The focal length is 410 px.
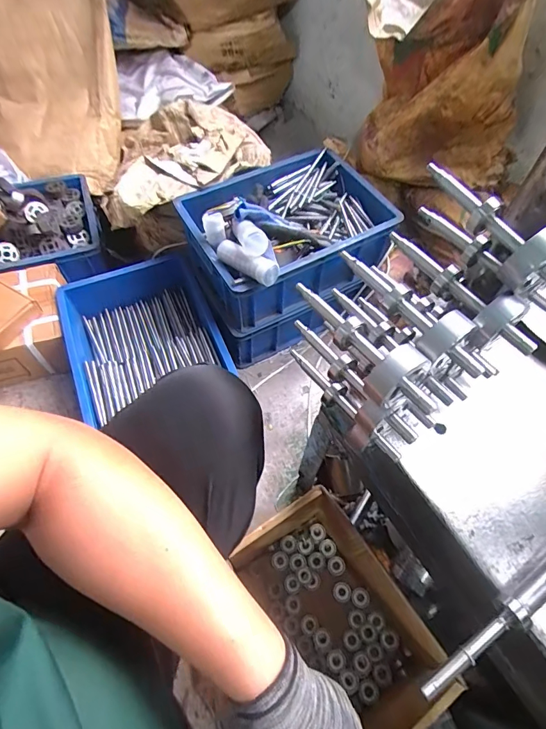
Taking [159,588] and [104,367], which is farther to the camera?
[104,367]

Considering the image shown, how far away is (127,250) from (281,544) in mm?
816

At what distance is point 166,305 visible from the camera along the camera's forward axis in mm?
1002

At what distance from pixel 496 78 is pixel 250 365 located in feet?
2.50

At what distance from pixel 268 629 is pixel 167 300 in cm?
81.8

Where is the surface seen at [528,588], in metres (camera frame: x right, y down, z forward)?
(0.220, 0.193, 0.351)

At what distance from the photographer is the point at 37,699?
253 mm

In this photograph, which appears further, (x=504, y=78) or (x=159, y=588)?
(x=504, y=78)

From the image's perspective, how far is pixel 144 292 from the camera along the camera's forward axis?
3.226 feet

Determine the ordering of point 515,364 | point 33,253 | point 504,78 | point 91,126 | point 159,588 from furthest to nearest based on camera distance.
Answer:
point 91,126
point 33,253
point 504,78
point 515,364
point 159,588

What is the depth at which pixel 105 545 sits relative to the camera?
0.30 m

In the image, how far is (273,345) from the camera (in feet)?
3.26

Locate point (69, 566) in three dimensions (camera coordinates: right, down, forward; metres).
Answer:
(-0.153, 0.152, 0.307)

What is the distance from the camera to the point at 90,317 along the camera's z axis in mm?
979

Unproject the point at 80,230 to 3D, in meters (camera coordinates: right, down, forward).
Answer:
(-0.494, -0.344, 1.046)

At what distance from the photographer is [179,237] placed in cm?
100.8

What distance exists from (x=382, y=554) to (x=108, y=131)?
48.19 inches

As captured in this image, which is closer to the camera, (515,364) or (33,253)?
(515,364)

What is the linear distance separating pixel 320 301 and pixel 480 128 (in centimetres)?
79.8

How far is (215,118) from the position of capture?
101.1 cm

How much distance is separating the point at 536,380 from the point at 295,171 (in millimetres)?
719

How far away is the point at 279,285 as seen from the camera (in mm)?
811

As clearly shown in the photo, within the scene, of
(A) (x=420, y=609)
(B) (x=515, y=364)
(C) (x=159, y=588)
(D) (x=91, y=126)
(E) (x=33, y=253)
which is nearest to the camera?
(C) (x=159, y=588)
